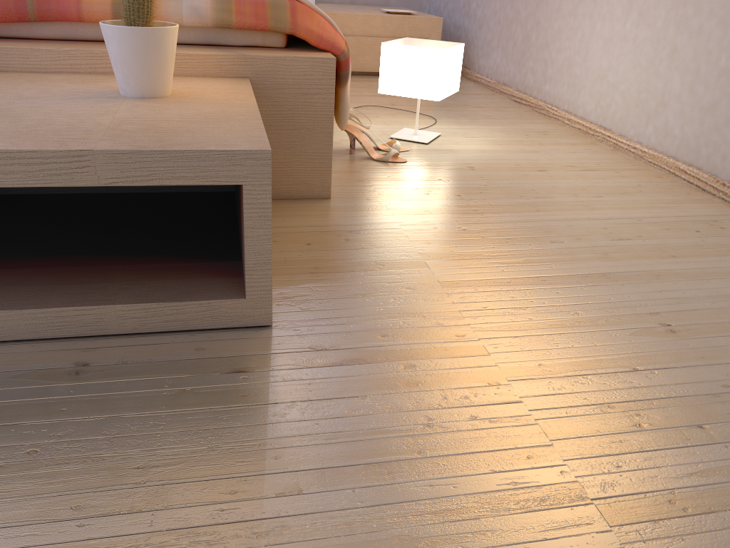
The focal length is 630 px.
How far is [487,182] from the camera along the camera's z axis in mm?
1896

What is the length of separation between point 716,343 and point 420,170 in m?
1.07

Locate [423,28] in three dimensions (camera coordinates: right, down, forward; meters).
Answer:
(0.33, -1.39, 3.58)

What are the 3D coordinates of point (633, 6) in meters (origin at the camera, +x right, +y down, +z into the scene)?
(0.96, -0.96, 2.27)

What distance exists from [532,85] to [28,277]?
255 centimetres

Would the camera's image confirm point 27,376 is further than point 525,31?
No

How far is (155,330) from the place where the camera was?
1031 mm

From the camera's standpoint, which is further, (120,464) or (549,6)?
(549,6)

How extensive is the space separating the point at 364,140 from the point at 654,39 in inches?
41.9

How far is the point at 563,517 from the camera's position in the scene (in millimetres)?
731

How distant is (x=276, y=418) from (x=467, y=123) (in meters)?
2.03

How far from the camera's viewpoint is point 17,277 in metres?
1.06

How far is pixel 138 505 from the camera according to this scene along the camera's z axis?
0.71 meters

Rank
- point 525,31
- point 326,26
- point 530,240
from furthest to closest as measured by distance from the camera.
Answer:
point 525,31 → point 326,26 → point 530,240

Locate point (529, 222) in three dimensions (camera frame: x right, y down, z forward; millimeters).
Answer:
(417, -129, 1603)

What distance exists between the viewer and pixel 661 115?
215 cm

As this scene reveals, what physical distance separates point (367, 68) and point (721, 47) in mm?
2071

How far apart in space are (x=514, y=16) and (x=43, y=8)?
2387mm

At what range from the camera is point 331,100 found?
1568mm

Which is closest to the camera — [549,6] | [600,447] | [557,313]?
[600,447]

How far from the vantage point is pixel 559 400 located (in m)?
0.93

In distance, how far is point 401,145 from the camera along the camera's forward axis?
2238 millimetres

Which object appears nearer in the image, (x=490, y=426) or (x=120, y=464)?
(x=120, y=464)
